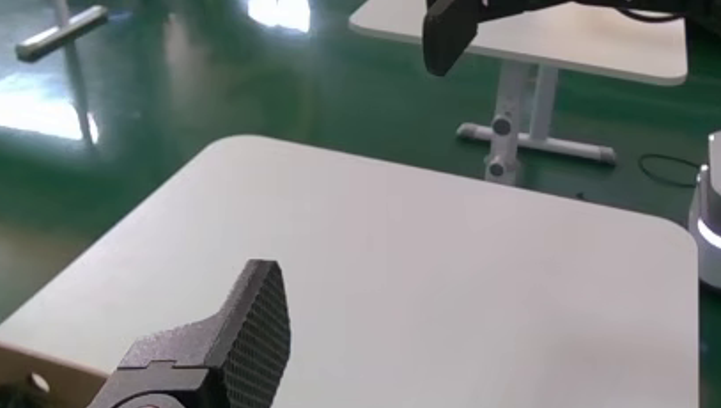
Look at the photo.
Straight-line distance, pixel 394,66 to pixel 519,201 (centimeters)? 225.1 centimeters
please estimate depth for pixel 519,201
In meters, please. 0.880 meters
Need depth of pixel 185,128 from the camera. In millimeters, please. 2611 millimeters
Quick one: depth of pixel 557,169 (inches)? 96.0 inches
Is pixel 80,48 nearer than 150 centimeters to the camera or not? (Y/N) N
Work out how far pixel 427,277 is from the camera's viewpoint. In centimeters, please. 76.1 centimeters
